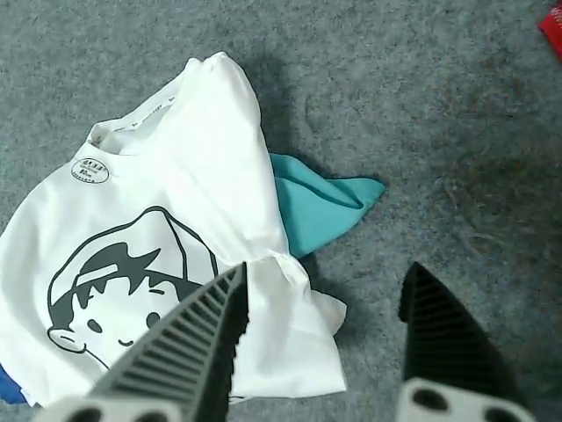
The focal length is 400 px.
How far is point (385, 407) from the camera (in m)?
0.265
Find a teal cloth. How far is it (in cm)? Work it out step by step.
Pixel: (320, 208)
Edge pixels: (304, 255), (325, 179)
Size in the image = √((325 − 304)² + (255 − 179)²) = 79 px
Physical size ≈ 5.7 cm
Depth = focal length × physical size ÷ size in the image = 400 × 5.7 ÷ 79 = 28.9 cm
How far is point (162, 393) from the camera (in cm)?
8.0
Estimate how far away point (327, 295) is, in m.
0.280
